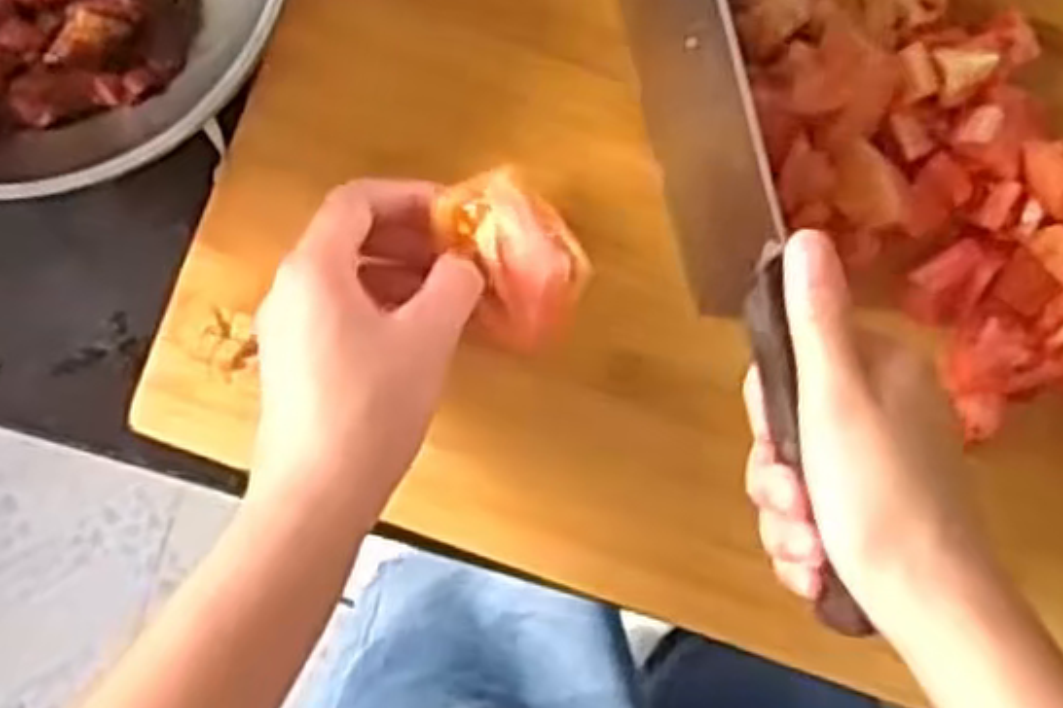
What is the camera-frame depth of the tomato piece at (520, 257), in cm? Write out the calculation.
Edge pixels: (473, 175), (555, 330)
Real span parallel to the image plane ≈ 6.3 cm
Span in the image = √((555 − 473)² + (330 − 175)²) = 175 px
Focal length ≈ 1360 px
Distance from the camera = focal length × real span ÷ span in the image = 1360 × 6.3 ÷ 175 = 49.0 cm
